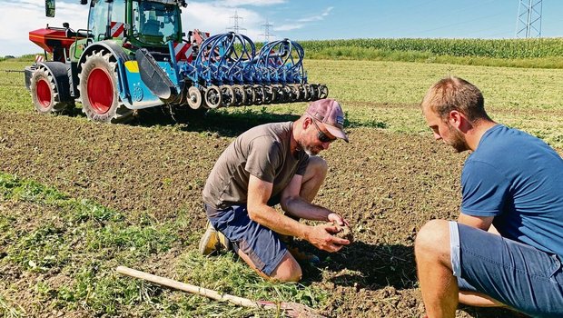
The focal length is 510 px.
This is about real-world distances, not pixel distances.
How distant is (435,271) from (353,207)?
2340mm

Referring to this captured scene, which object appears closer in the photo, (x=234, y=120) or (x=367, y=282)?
(x=367, y=282)

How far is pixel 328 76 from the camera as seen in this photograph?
23.2 meters

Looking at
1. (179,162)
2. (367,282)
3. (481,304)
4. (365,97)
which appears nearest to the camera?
(481,304)

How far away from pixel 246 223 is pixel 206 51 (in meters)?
5.47

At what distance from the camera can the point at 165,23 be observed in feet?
30.8

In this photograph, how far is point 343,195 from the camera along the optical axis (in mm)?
5203

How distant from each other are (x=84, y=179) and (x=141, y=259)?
2225 mm

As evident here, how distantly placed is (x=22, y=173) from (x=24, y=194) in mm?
1046

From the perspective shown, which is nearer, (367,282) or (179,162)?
(367,282)

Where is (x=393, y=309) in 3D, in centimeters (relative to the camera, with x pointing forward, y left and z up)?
(312, -68, -91)

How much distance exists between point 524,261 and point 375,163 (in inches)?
162

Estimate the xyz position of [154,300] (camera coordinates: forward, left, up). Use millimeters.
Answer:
(3129, 770, -858)

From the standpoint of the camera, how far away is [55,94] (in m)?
9.81

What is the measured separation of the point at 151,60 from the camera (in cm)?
784

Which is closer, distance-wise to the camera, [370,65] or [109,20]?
[109,20]

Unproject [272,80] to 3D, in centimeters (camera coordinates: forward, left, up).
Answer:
(869, 15, 133)

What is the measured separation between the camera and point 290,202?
3600mm

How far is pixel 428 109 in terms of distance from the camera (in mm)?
2703

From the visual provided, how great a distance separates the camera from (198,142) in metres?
7.49

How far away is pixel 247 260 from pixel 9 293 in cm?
149

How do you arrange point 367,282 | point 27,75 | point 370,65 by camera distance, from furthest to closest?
point 370,65
point 27,75
point 367,282

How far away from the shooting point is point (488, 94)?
15789 mm
